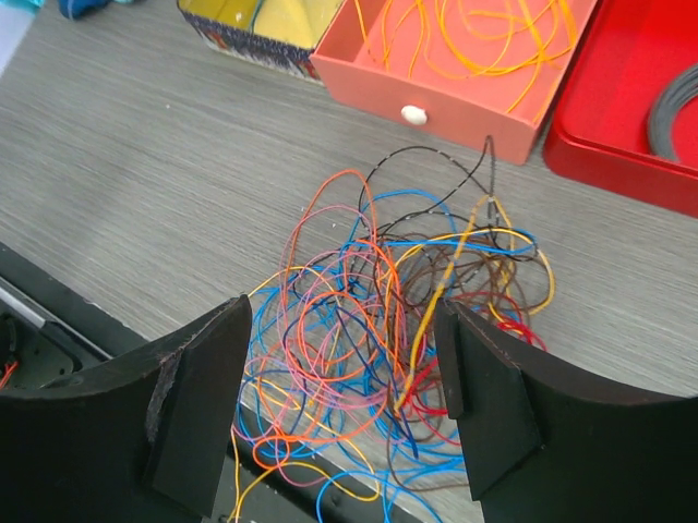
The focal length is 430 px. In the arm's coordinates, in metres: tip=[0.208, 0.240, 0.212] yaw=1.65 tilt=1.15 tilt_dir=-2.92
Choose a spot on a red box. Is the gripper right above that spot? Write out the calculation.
Red box: at (640, 44)
Going straight down, the gripper lands at: (414, 343)
Gap right in the image: about 0.182 m
Gap up in the image: about 0.231 m
Image right, in the arm's axes = (cos(yaw), sin(yaw)) = (cos(1.65), sin(1.65)) = (-0.079, 0.997)
Image up, in the arm's axes = (-sin(yaw), cos(yaw)) = (-0.997, -0.079)
Move = gap right * image right + gap up * image up = 0.182 * (-0.079, 0.997) + 0.231 * (-0.997, -0.079) = (-0.245, 0.163) m
Goal = tip + move = (0.208, 0.240) + (-0.245, 0.163) = (-0.037, 0.403) m
Distance to move = sqrt((-0.245)^2 + 0.163^2) = 0.294 m
Lined up (within 0.02 m)? 0.294 >= 0.02, so no
